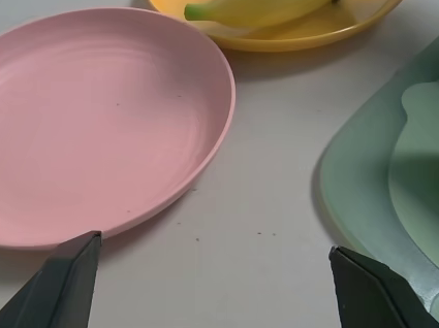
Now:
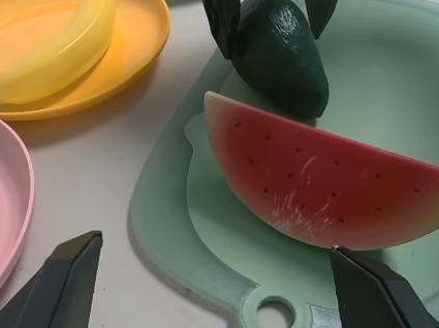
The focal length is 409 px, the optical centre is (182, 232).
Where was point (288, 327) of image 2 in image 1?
out of view
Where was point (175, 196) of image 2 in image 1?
[375, 164]
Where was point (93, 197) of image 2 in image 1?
[283, 142]
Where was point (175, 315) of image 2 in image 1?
hidden
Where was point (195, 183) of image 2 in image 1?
[403, 155]
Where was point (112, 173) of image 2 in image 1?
[308, 123]
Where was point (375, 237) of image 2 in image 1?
out of view
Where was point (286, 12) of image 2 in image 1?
out of view
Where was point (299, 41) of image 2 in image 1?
out of view
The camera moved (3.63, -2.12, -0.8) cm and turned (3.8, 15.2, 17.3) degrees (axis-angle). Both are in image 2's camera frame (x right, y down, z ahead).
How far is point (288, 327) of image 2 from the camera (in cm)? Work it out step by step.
Match in image 1: out of view, so can't triangulate
Estimated depth ≈ 20.7 cm
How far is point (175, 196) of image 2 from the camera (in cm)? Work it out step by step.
Match in image 1: (375, 164)
Lens distortion: small
Without the rotation = (375, 164) rotated by (-3.8, -15.2, -17.3) degrees = (233, 161)
Parallax in x = 233 - 175 = 58 px
Pixels from centre = 233 - 182 = 51 px
Depth = (focal length × move right - pixels from centre × move ahead) / parallax = (409 × 3.63 - 51 × (-0.8)) / 58 = (1484.67 - (-40.8)) / 58 = 1525.47 / 58 = 26.3 cm
